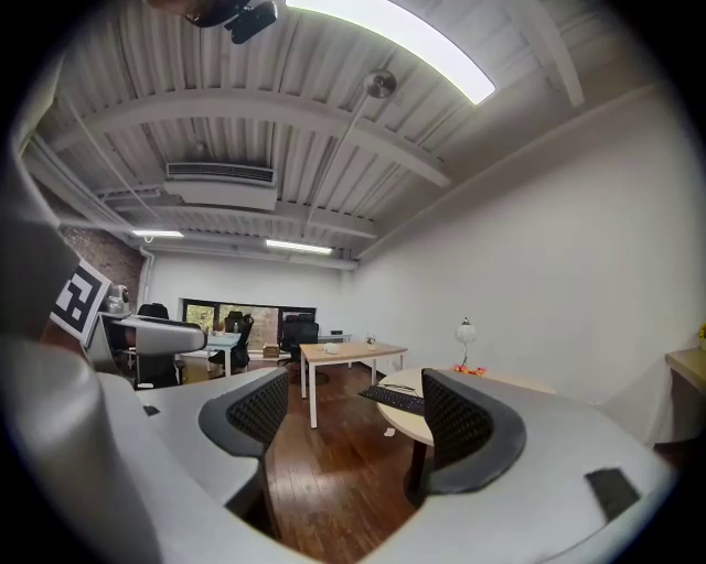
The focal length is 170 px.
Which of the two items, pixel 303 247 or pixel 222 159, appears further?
pixel 303 247

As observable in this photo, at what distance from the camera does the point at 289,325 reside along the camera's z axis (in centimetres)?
310.6

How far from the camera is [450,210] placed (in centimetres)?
187.9

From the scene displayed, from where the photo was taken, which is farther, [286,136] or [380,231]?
[380,231]

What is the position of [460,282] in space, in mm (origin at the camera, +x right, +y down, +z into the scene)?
(1232, -4, 1749)

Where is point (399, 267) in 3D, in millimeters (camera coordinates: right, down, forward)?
(775, -271, 2791)

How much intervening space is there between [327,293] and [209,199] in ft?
11.854

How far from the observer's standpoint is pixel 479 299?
5.008 feet

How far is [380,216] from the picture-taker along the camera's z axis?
3.141 metres

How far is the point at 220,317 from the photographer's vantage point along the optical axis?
3642 mm

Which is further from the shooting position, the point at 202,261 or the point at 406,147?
the point at 202,261

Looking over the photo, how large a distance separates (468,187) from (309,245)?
105.64 inches

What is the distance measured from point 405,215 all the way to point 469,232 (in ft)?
3.735

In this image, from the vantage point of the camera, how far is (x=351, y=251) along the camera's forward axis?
4707mm

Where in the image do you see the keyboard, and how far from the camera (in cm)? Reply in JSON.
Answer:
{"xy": [391, 399], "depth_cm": 71.6}

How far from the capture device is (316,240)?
14.085ft

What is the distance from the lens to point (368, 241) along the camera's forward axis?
3.657 meters

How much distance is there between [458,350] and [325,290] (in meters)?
3.785
